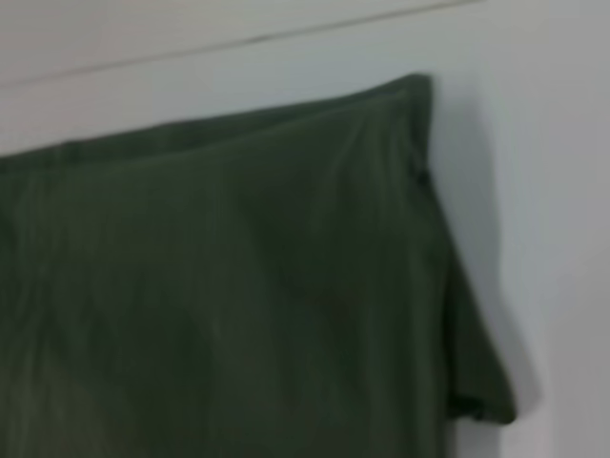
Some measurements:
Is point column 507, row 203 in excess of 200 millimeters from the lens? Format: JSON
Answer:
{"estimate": true}
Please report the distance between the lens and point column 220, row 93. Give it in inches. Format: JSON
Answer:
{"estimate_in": 14.6}
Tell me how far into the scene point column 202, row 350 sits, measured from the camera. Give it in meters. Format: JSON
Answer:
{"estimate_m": 0.315}
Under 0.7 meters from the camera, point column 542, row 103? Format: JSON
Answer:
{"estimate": true}
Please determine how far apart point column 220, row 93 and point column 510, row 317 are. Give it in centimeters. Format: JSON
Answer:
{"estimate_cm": 22.4}
